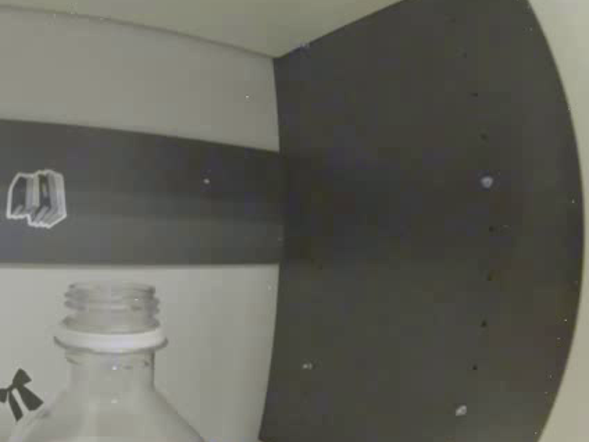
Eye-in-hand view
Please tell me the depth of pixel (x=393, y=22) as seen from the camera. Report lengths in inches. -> Roughly 13.1 in from the viewpoint.
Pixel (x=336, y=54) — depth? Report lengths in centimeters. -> It's roughly 38.2 cm from the lens.
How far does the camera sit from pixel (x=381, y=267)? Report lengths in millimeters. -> I'd say 346 mm.
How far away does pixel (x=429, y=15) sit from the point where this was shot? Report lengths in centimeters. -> It's 30.2 cm away.
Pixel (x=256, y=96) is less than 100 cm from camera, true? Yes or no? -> Yes
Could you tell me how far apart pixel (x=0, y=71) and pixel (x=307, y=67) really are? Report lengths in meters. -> I get 0.279 m.
